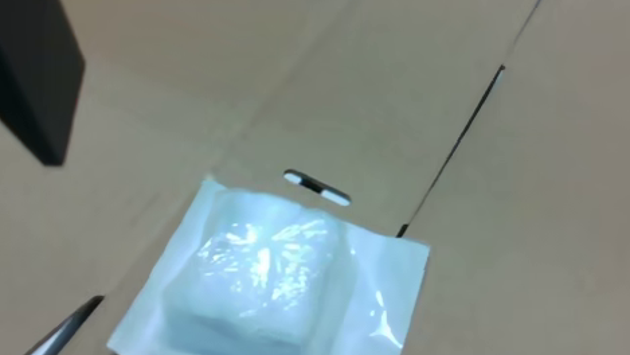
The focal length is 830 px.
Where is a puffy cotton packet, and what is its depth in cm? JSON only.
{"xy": [274, 297], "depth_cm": 25.0}
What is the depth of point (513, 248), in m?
0.303
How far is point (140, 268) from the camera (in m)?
0.284
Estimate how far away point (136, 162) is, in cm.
31.3
